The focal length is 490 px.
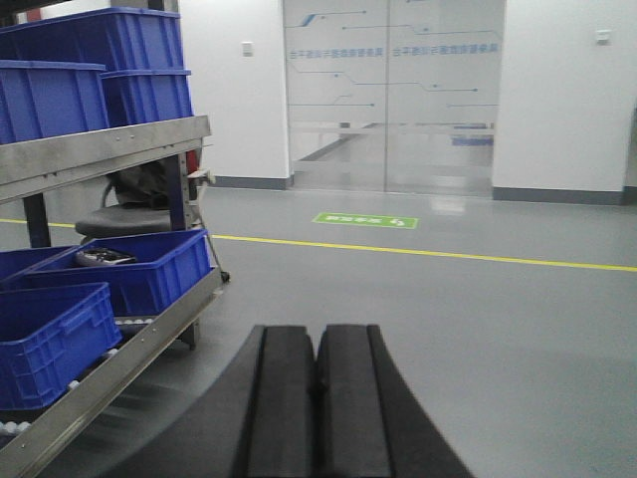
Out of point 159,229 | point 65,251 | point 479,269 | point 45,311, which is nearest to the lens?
point 45,311

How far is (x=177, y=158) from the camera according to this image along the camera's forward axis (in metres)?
1.69

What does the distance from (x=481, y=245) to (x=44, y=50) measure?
98.19 inches

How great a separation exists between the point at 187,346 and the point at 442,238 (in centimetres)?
182.6

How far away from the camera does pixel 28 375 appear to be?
100.3 cm

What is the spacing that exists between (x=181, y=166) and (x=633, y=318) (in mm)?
1939

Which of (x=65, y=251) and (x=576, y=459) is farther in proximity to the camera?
(x=65, y=251)

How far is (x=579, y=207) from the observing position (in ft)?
12.35

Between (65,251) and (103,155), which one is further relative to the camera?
(65,251)

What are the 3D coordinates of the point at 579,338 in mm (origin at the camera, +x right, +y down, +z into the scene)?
(1061, 472, 1921)

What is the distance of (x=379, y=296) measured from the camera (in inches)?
91.23

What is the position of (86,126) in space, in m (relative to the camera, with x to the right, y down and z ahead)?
(-0.502, -0.205, 1.119)

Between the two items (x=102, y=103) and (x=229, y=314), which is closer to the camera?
(x=102, y=103)

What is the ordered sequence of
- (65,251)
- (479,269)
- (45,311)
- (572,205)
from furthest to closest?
(572,205), (479,269), (65,251), (45,311)

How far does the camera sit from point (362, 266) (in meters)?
2.69

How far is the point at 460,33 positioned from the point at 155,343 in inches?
138.56

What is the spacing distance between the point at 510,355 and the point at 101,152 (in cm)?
155.3

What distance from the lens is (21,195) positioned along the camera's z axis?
2.943 feet

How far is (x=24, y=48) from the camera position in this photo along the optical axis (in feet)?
4.41

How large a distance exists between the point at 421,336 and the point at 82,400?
1296mm

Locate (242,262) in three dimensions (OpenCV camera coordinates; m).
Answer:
(-0.370, 0.259, 2.787)

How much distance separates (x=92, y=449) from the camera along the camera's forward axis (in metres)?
1.40

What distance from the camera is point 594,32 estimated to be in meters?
3.63
